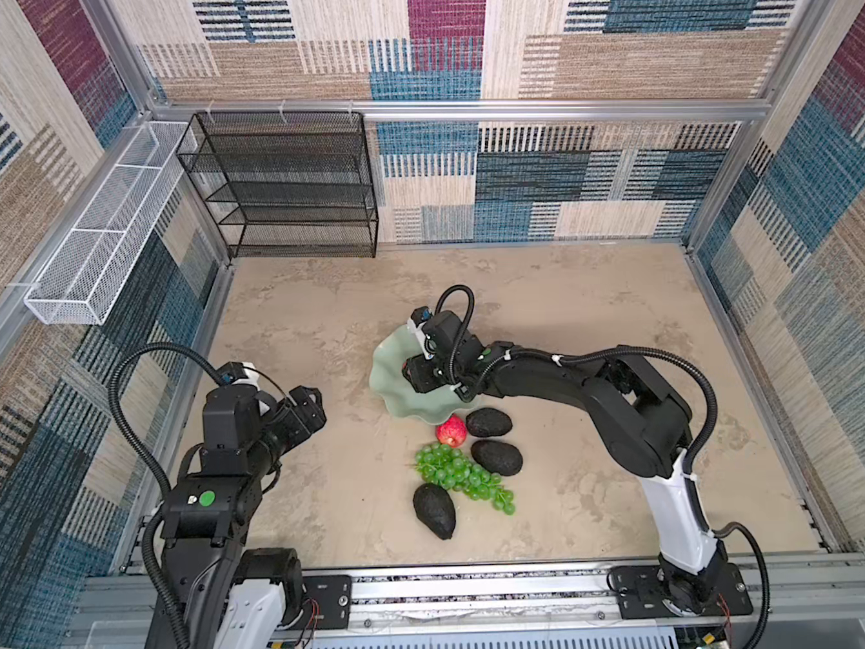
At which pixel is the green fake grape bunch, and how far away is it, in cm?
(438, 462), 86.0 cm
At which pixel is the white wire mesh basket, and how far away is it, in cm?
(81, 280), 71.6 cm
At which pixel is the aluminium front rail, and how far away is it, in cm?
(550, 615), 73.9 cm
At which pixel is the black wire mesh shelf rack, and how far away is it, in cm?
(284, 183), 112.7 cm
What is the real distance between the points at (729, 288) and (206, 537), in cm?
114.2
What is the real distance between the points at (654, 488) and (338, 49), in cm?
86.0
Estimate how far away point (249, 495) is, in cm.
52.8
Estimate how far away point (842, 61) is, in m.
0.798
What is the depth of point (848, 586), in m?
0.773
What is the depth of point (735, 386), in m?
0.990
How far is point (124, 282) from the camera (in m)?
0.722
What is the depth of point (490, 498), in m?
0.832
